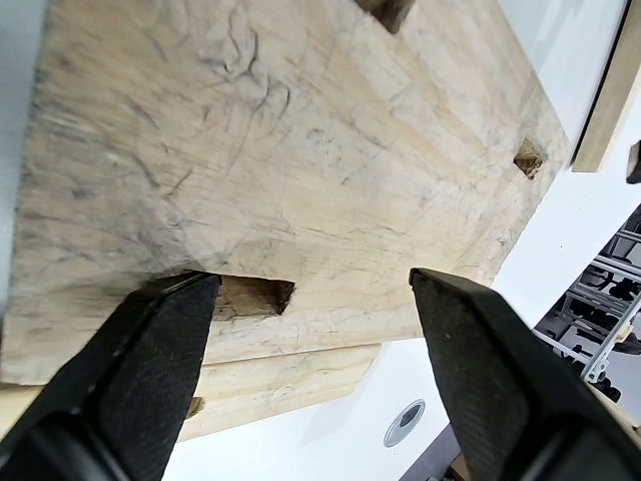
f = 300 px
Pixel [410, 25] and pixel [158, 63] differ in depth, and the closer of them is pixel [158, 63].
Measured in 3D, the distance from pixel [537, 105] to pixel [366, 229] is 10.5 cm.
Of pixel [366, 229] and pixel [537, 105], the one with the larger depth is pixel [537, 105].
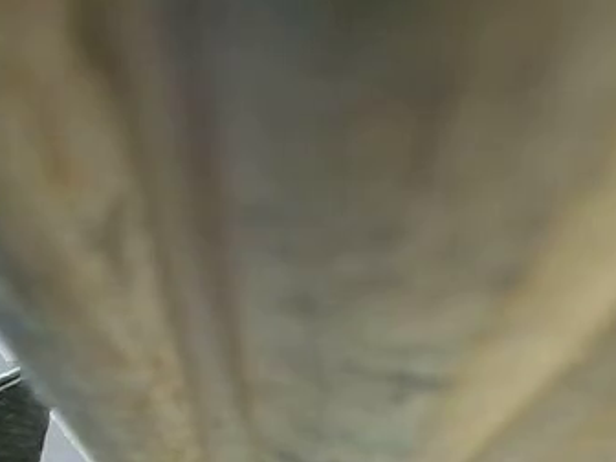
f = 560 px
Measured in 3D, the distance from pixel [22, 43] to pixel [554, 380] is 5.1 cm.
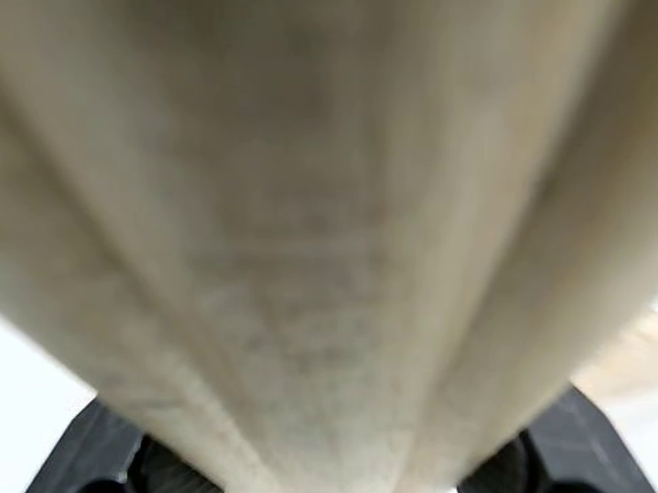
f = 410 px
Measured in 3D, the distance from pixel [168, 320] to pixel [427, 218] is 3.2 cm.
